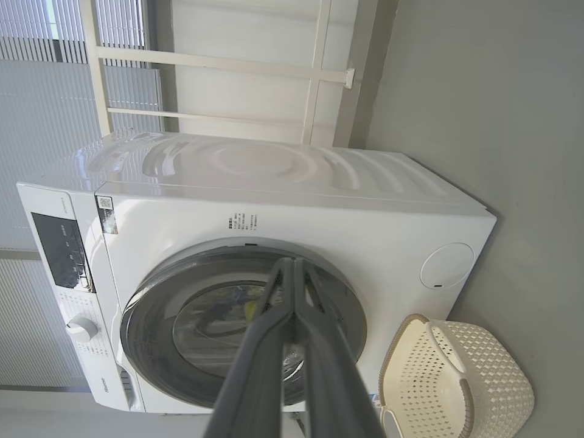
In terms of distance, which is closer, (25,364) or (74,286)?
(74,286)

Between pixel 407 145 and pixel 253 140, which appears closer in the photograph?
pixel 253 140

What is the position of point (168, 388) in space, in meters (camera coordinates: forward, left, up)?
(0.615, 0.260, -0.358)

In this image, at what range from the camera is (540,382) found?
1.470 ft

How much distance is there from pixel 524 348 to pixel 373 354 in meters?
0.285

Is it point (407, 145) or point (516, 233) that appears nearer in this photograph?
point (516, 233)

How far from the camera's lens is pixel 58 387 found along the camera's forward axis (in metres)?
1.884

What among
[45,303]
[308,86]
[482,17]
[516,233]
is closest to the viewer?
[516,233]

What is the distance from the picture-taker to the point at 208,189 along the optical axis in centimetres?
48.5

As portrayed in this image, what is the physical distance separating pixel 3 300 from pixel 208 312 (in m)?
1.742

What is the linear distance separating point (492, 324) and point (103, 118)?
51.19 inches

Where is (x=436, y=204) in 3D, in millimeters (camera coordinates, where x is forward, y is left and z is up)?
(537, -258, 26)

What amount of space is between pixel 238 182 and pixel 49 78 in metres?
1.139

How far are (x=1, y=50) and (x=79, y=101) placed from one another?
1.055 ft

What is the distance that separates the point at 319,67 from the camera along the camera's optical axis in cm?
112.7

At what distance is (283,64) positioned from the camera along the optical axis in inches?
43.13

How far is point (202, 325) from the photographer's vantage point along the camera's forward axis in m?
0.601

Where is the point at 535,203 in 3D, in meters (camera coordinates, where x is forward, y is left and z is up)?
(0.477, -0.390, 0.025)

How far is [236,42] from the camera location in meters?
1.108

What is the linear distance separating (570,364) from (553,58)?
451 mm

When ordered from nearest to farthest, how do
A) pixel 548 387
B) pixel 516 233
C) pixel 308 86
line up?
pixel 548 387 < pixel 516 233 < pixel 308 86

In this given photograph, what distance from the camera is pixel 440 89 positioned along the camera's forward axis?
745 mm

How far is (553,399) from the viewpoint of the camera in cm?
42.6
